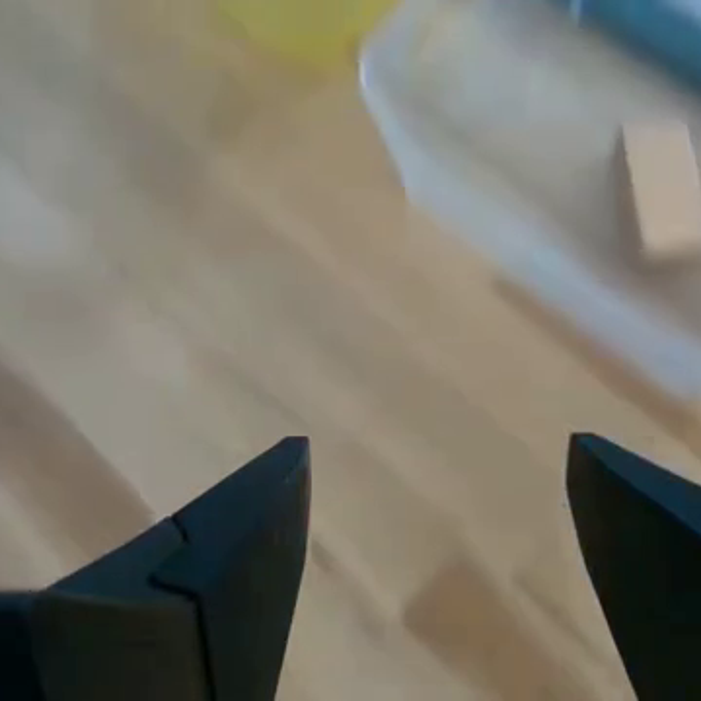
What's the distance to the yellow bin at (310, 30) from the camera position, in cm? 33.5 cm
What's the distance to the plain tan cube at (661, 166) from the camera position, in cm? 28.0 cm
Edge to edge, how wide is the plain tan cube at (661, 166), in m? 0.031 m
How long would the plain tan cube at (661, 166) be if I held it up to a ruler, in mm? 65 mm
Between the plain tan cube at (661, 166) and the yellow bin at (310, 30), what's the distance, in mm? 193 mm
